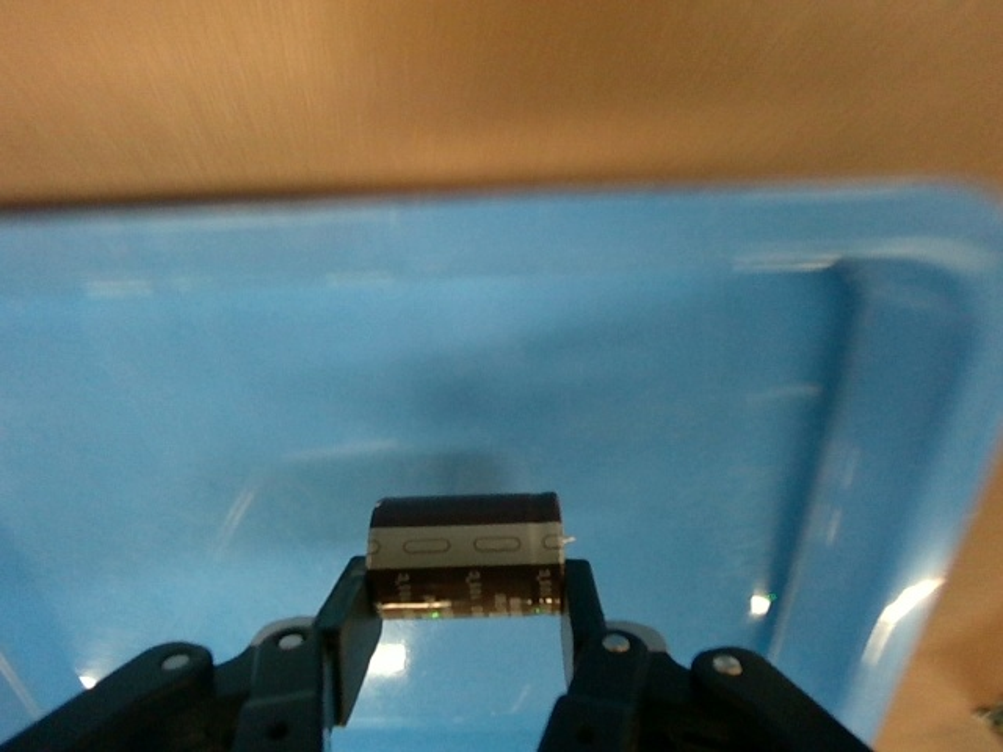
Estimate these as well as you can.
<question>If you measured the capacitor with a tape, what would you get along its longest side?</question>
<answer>Approx. 46 millimeters.</answer>
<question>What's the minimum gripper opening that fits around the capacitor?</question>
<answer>Approx. 29 millimeters.</answer>
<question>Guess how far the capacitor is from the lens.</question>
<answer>Approx. 141 millimeters.</answer>
